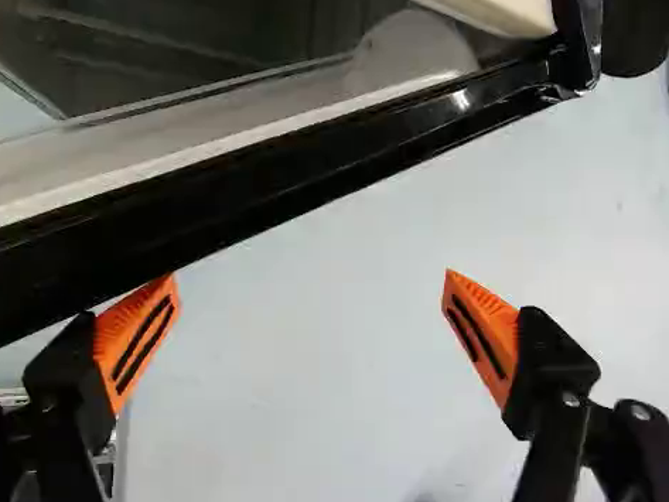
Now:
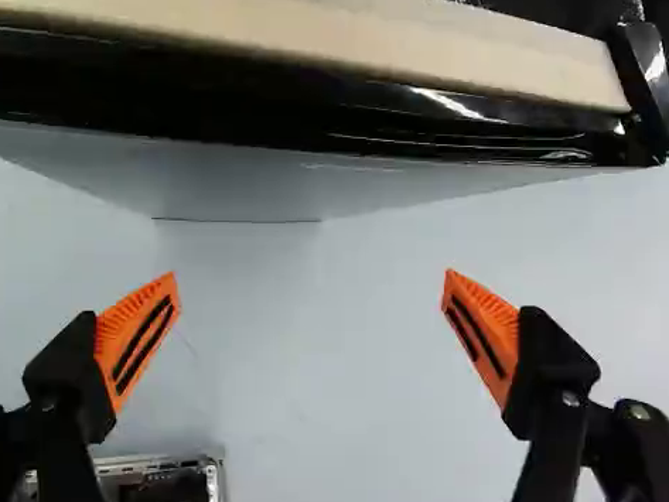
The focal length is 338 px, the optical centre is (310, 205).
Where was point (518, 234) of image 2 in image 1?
[449, 197]
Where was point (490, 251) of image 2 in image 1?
[421, 210]
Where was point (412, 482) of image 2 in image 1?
[322, 417]
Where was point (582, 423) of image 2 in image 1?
on the gripper
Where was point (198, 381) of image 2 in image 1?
hidden
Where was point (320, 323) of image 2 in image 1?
[246, 267]
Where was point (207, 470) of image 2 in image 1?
hidden
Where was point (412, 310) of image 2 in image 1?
[340, 261]
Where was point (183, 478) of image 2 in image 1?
hidden
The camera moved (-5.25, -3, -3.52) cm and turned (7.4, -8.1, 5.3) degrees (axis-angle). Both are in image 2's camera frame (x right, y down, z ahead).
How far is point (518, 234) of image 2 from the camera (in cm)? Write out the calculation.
Same point in image 1: (449, 197)
Lens distortion: small
With the camera's turn undone = (449, 197) rotated by (-7.4, 8.1, -5.3) degrees = (510, 226)
Disparity in x = 510 - 518 = -8 px, too small to triangulate
Depth by eye ≈ 121.9 cm
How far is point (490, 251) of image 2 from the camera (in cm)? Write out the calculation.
Same point in image 1: (421, 210)
Lens distortion: small
With the camera's turn undone = (421, 210) rotated by (-7.4, 8.1, -5.3) degrees = (480, 242)
Disparity in x = 480 - 490 = -10 px
Pixels from centre = 480 - 310 = 170 px
Depth = (focal length × move right - pixels from centre × move ahead) / disparity = (338 × (-5.25) - 170 × (-3.52)) / (-10) = (-1774.5 - (-598.4)) / (-10) = -1176.1 / (-10) = 117.6 cm
